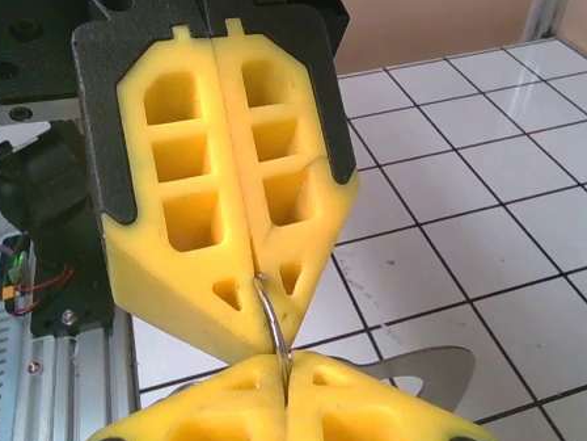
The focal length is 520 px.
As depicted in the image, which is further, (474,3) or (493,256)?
(474,3)

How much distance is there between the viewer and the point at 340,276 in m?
0.501

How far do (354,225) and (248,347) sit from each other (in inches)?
18.09

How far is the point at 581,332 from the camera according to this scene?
1.502ft

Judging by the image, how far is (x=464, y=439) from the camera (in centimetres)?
6.5

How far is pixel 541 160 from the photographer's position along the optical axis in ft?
2.023

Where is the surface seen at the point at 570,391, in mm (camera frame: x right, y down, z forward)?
(218, 134, 422)

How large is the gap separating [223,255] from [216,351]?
0.022 meters

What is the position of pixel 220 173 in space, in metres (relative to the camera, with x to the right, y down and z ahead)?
(-0.014, -0.009, 0.095)

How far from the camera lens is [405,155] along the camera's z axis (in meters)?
0.627

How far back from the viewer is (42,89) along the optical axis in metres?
0.125

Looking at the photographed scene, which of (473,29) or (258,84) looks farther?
(473,29)

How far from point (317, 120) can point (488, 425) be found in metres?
0.373

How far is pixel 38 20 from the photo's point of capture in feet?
0.344

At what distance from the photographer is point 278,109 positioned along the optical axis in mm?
102

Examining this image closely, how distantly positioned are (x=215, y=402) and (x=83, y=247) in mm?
447

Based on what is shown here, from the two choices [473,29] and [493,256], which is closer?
[493,256]
